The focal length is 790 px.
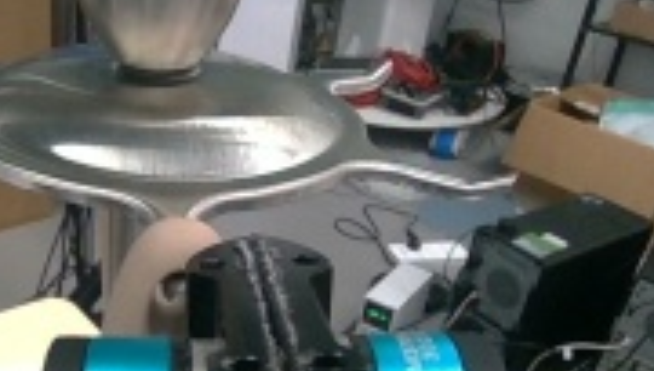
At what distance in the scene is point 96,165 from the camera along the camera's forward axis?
0.426ft

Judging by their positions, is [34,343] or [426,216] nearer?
[34,343]

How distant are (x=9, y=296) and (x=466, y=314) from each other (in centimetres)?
104.6

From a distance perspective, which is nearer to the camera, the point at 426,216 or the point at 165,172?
the point at 165,172

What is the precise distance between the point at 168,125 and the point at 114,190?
0.019 m

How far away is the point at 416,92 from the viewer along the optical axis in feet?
9.804

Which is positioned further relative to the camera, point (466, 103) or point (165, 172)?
point (466, 103)

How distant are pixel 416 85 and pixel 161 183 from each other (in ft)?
9.490

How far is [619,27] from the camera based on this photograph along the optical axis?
9.739 feet

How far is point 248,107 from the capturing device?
14.8 centimetres

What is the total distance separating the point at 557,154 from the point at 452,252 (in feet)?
1.938

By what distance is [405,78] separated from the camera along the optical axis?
9.718 ft

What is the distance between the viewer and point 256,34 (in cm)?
244.8

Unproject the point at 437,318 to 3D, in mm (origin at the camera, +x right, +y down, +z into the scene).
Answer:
(249, 310, 1891)

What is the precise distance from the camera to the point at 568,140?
2.591m

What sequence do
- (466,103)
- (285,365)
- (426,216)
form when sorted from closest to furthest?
(285,365) → (426,216) → (466,103)

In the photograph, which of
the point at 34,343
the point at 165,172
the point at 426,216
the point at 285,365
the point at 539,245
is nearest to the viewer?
the point at 285,365

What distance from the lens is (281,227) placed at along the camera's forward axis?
232.8 cm

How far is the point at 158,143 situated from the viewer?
136 mm

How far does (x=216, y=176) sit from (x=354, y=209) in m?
2.363

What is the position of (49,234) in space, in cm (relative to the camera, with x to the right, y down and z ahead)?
(-75.2, 12.7, 205.5)

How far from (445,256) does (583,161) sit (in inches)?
24.47

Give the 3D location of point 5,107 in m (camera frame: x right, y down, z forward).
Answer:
(-0.060, -0.015, 0.142)
